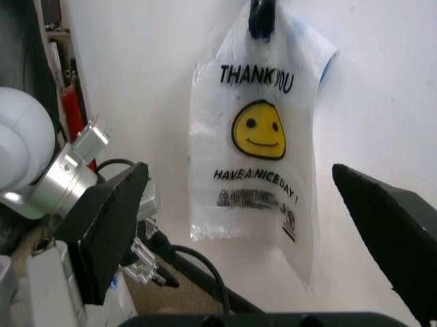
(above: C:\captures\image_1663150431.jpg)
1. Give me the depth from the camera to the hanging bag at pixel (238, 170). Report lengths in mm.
451 mm
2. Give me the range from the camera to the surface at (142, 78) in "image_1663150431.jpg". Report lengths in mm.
632 mm
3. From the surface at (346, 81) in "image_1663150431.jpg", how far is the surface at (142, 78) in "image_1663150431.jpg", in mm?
512 mm
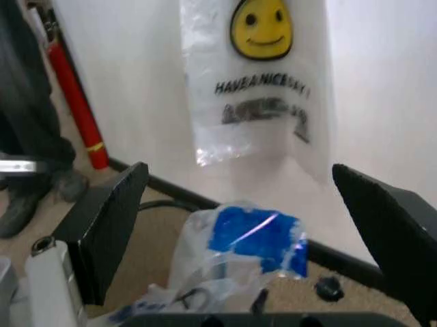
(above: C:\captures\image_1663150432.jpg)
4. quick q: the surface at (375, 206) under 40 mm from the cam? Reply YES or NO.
NO
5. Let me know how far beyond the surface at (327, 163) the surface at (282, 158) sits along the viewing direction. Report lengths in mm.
126 mm
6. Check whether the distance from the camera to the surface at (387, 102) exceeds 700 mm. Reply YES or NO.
NO
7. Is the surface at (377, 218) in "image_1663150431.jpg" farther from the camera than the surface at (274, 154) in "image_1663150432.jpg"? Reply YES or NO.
NO
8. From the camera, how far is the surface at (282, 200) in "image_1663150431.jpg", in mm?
429 mm
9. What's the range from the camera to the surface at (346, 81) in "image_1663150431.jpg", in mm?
339 mm
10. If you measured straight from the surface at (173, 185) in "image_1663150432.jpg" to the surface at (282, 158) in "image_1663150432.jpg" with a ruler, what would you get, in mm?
422 mm
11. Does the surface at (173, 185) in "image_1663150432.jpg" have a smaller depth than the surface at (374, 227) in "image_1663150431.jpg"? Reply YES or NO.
NO
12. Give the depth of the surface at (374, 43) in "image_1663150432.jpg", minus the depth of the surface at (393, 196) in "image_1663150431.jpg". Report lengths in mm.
231 mm
